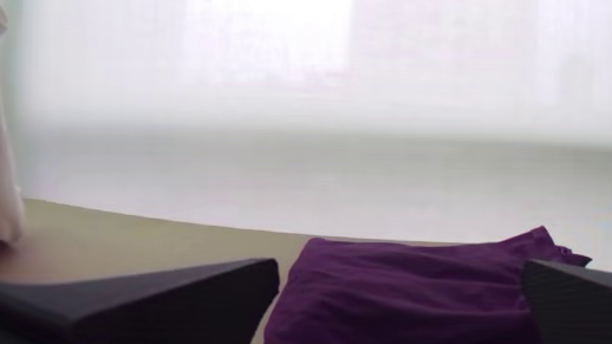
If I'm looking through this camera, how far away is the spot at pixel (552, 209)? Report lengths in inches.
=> 23.7in.
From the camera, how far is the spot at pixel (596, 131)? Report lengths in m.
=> 0.563m.
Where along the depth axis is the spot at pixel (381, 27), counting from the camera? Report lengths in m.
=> 0.588m.
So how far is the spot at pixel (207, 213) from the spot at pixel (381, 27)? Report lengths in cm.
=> 41.9cm.
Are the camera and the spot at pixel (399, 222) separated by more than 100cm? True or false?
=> False.
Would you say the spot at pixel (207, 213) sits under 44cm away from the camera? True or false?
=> False.
